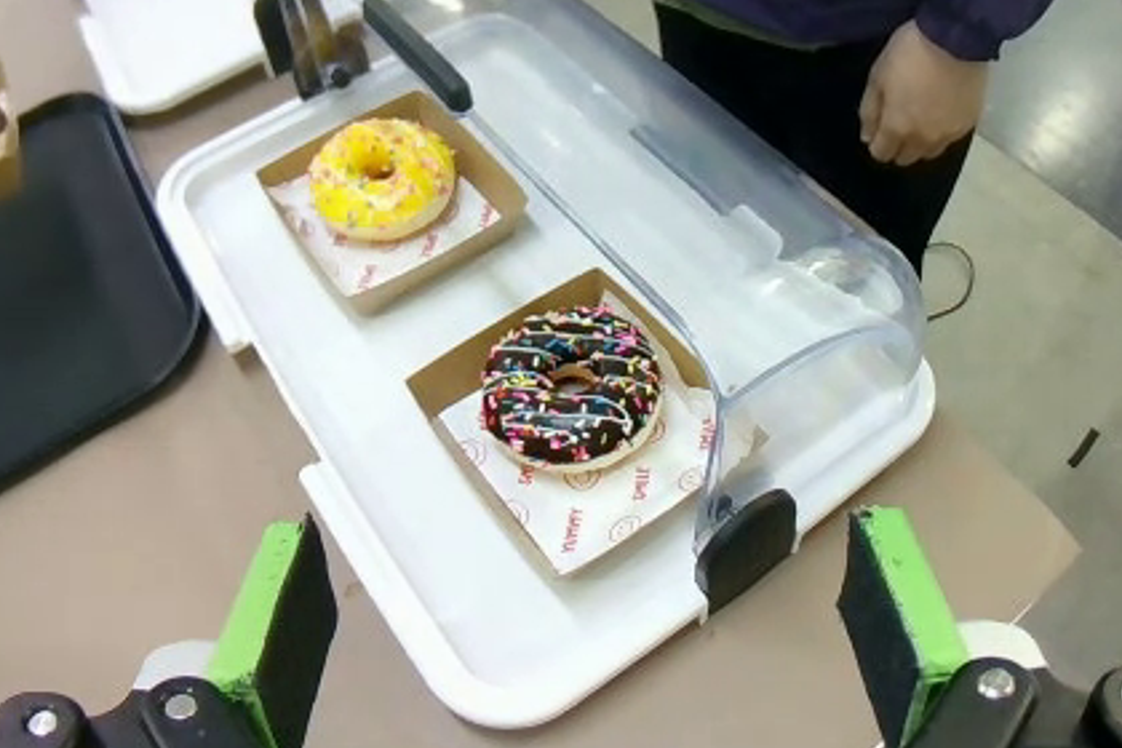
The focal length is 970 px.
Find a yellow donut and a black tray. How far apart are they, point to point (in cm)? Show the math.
Yellow donut: pixel (383, 177), depth ≈ 61.2 cm
Black tray: pixel (25, 324), depth ≈ 56.1 cm
Offset in the image plane ≈ 26.9 cm
Depth offset = 61.2 - 56.1 = 5.1 cm
Straight-line distance = sqrt(offset in the image plane^2 + depth offset^2) = sqrt(26.9^2 + 5.1^2) = 27.4 cm
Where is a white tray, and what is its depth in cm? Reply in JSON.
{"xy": [506, 639], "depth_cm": 42.9}
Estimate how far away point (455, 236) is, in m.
0.60
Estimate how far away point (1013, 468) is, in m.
1.46
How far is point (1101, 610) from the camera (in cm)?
128.1
